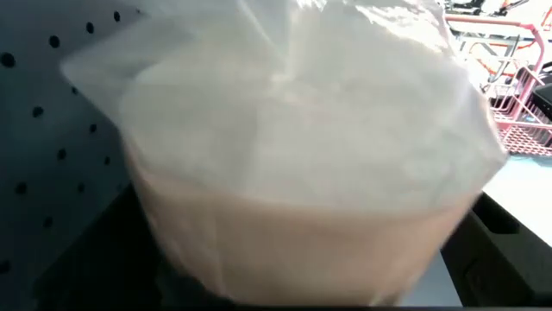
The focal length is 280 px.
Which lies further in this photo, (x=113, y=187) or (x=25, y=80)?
(x=113, y=187)

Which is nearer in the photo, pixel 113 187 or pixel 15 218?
pixel 15 218

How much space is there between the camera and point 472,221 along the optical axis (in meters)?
0.083

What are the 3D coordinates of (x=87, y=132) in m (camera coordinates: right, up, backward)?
(-0.110, 0.016, -0.164)

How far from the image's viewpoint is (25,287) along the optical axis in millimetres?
136

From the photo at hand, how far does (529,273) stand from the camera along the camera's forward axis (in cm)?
6.8

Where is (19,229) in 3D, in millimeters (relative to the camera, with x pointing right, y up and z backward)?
(-118, -31, -129)

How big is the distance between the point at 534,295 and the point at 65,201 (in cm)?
19.4

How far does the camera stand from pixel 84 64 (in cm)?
15.1

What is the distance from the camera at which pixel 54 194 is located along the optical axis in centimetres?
14.6

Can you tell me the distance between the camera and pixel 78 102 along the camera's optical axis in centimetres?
15.5

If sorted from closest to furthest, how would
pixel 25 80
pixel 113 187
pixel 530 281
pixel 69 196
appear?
pixel 530 281 < pixel 25 80 < pixel 69 196 < pixel 113 187

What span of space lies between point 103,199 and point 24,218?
0.169ft

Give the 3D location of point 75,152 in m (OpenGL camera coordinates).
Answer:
(-0.112, 0.004, -0.157)

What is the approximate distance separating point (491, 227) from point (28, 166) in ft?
0.607

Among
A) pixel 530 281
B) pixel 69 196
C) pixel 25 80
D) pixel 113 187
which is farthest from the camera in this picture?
pixel 113 187

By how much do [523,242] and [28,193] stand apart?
19.1 cm

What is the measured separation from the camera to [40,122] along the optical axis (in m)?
0.134

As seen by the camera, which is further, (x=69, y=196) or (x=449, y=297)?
(x=449, y=297)

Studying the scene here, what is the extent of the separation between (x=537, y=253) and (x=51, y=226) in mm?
198

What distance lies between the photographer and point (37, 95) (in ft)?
0.432

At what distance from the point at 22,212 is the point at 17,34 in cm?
7.8

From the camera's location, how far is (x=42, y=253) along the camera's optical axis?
143mm
